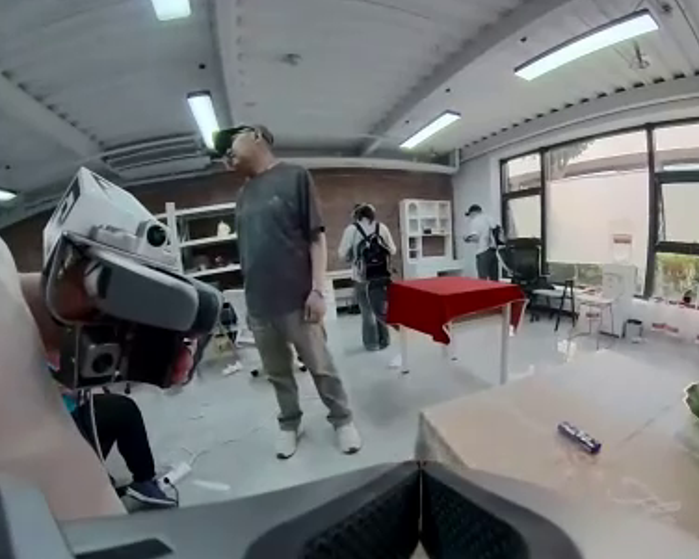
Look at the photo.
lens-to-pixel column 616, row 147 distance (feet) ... 8.3
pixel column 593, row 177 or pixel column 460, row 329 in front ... pixel column 460, row 329
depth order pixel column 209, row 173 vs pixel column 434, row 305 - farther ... pixel column 209, row 173
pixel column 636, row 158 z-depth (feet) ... 7.4
